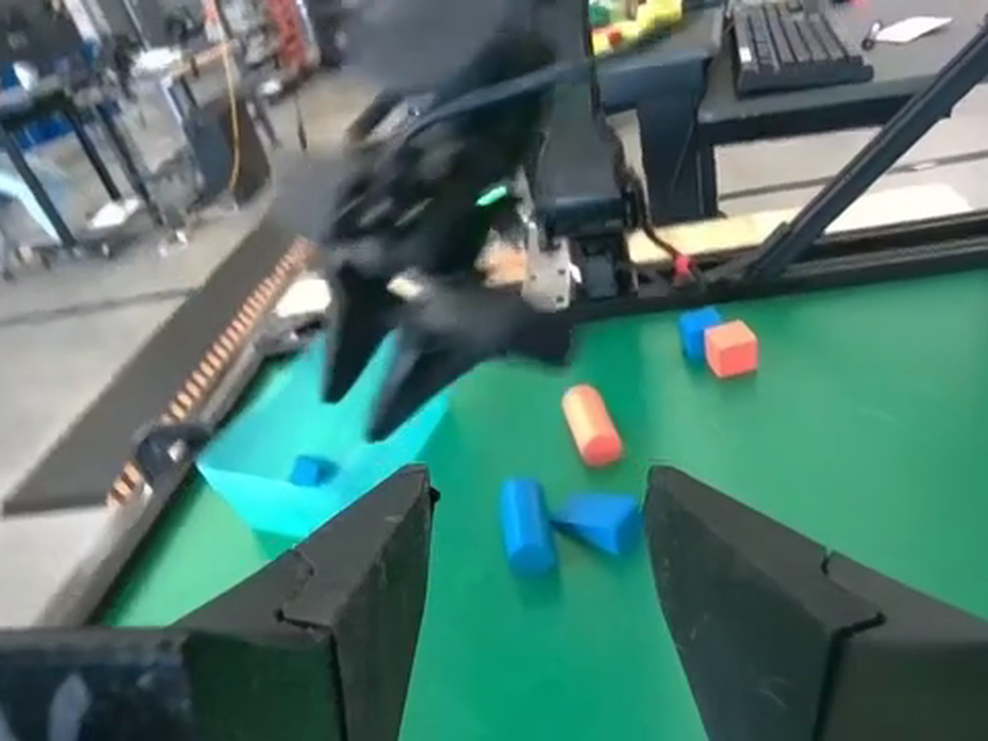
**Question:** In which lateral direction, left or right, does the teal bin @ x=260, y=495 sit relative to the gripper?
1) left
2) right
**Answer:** 1) left

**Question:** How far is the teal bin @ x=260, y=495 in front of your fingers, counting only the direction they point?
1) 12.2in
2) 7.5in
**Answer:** 1) 12.2in

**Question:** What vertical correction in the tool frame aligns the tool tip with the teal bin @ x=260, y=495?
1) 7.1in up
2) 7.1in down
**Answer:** 2) 7.1in down

